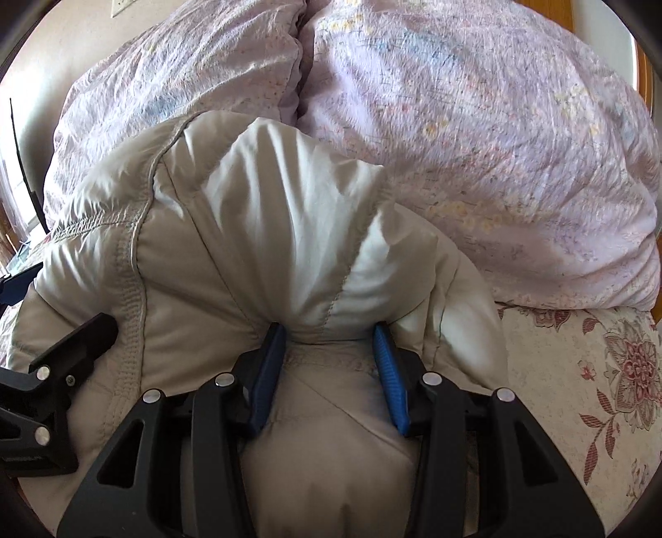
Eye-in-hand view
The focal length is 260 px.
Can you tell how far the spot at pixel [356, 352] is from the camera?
4.7 in.

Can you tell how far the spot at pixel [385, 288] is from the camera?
4.0 in.

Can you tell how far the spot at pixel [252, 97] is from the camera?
7.1 in.

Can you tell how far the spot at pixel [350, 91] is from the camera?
6.7 in.

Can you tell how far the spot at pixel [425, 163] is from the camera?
6.7 in.

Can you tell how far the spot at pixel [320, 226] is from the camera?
3.9 in.

